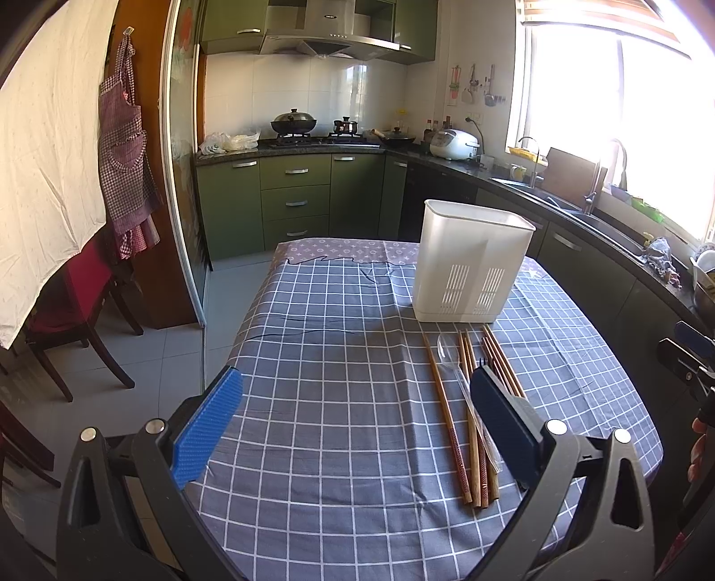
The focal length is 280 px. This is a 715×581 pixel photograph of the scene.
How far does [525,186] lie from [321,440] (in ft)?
4.936

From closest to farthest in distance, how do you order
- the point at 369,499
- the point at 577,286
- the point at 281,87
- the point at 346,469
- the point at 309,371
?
the point at 369,499 → the point at 346,469 → the point at 309,371 → the point at 577,286 → the point at 281,87

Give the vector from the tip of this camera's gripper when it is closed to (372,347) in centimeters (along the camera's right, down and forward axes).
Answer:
(2.1, 3.3, 20.5)

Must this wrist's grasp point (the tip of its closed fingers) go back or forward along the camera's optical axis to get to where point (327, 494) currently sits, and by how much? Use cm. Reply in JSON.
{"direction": "forward", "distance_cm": 5.5}

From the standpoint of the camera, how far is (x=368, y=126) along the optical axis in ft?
6.904

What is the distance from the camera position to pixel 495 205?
1.045 meters

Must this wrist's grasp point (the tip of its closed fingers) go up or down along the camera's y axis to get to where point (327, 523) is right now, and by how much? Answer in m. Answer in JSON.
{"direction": "down", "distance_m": 0.150}

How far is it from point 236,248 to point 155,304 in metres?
0.731

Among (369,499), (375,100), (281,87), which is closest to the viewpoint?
(369,499)

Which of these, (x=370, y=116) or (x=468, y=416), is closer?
(x=468, y=416)

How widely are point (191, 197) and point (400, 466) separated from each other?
168.5 centimetres

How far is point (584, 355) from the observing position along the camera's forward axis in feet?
1.059

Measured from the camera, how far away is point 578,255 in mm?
716

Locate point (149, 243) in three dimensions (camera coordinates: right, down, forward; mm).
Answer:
(-948, -225, 990)

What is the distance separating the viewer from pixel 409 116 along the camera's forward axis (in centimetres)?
203.9

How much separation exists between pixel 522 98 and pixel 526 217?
3.636ft

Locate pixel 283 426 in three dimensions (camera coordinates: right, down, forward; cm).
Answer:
(-7.0, 13.0, 23.8)

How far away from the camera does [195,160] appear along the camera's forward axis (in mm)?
1311

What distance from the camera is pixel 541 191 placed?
1.158 m

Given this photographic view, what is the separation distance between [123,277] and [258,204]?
979 millimetres

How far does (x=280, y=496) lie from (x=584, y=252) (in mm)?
1038

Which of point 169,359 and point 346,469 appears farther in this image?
point 169,359

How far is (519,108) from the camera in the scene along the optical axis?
1261 mm

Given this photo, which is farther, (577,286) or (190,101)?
(190,101)

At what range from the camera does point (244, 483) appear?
18.3 centimetres

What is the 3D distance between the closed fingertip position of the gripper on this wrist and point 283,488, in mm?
155

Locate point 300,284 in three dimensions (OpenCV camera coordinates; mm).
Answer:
(-88, -13, 439)
